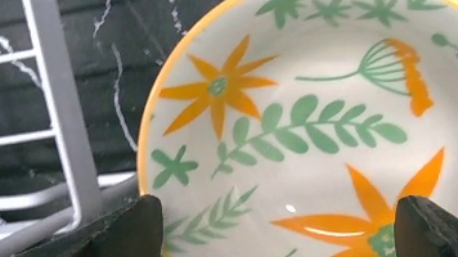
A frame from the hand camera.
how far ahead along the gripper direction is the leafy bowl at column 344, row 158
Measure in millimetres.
34 millimetres
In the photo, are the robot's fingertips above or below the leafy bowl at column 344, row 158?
below
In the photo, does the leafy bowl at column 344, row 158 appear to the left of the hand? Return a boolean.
false
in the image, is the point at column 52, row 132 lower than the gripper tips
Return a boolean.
false
